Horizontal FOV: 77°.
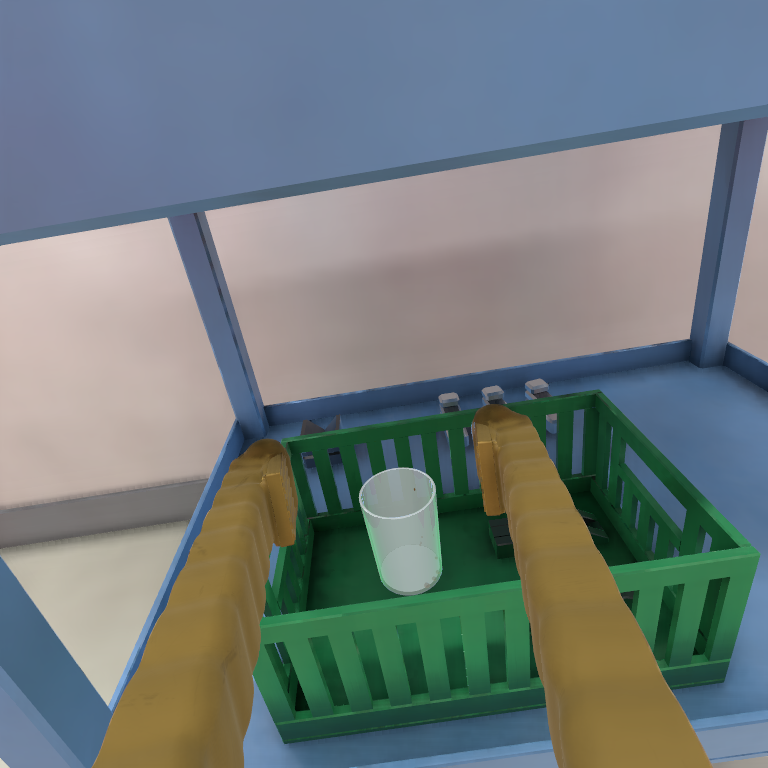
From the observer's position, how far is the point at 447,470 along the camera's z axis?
1.843 ft

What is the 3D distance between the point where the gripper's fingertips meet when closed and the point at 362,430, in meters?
0.214

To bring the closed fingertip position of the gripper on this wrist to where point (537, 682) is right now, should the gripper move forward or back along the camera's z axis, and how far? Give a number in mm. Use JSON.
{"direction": "forward", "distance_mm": 84}

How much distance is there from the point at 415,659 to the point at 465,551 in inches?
4.39

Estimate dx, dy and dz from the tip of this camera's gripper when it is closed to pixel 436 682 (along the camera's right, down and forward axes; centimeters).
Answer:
(3.4, 15.1, 7.5)

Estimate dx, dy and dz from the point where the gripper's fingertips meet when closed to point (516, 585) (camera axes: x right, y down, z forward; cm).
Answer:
(7.5, 7.5, 4.1)

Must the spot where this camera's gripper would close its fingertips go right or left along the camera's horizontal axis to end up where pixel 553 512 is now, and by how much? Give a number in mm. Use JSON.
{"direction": "right", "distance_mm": 46}

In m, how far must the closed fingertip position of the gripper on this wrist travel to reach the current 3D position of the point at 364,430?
0.214

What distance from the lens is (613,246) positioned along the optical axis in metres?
0.856

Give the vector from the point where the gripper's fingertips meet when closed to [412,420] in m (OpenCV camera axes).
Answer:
(0.026, -0.005, 0.213)

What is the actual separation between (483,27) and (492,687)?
13.86 inches

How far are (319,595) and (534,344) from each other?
0.673 m

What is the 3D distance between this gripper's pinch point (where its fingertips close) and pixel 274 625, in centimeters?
12.4

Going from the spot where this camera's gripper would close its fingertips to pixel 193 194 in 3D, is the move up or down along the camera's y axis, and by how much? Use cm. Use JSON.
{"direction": "up", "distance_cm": 8.7}

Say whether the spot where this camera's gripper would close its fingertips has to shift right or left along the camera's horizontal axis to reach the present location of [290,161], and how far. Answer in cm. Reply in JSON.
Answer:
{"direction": "left", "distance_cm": 2.3}

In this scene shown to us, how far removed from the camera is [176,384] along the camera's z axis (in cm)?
93.6

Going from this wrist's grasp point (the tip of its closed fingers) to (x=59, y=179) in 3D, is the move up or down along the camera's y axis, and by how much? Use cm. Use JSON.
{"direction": "up", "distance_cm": 9.0}

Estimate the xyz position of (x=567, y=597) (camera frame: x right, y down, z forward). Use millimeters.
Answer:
(37, 43, 97)

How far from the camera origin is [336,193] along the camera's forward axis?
79.4cm

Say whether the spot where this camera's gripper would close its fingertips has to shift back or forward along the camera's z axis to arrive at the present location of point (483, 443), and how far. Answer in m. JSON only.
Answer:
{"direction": "back", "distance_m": 0.039}
